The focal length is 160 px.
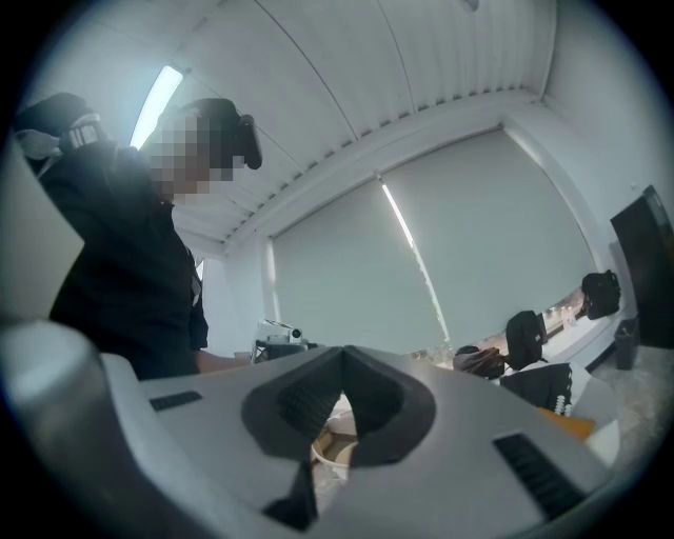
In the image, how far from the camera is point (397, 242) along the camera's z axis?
154.2 centimetres

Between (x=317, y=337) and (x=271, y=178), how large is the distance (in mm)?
1972

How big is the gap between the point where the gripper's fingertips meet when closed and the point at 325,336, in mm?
1826

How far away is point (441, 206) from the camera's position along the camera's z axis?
135.9 cm

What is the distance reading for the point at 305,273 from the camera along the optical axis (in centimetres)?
200.8

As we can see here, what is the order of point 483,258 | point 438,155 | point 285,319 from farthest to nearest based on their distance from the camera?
point 285,319, point 438,155, point 483,258

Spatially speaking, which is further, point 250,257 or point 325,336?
point 250,257

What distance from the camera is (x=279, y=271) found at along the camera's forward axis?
2.222 m

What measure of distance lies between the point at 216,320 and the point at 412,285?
3.449m

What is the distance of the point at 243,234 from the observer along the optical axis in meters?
2.050

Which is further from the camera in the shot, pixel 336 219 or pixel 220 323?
pixel 220 323

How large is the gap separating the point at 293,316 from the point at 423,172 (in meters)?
2.313

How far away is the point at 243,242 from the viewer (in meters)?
2.276

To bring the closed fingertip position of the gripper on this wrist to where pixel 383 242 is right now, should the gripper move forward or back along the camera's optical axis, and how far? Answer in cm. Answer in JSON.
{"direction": "forward", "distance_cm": 150.2}

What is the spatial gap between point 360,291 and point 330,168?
137.2cm

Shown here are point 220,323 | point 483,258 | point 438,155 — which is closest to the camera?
point 483,258

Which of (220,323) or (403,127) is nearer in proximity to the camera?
(403,127)

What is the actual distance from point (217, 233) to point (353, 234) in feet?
6.964

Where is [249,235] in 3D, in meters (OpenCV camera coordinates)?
(-1.408, -0.487, 2.100)

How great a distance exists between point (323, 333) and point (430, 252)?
4.714ft

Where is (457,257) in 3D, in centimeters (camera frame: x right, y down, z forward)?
(100.4, -10.0, 125.9)

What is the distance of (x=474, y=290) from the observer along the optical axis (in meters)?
1.162

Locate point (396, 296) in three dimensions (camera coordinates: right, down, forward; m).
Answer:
(0.493, 0.269, 1.490)

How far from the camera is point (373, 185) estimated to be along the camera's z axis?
171.7cm

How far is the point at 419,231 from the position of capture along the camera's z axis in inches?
56.70

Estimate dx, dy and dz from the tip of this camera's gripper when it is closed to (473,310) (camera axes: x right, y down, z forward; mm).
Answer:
(1107, 305, 1030)

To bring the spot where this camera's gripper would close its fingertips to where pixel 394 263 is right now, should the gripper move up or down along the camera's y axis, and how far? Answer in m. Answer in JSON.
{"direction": "up", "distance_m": 0.101}
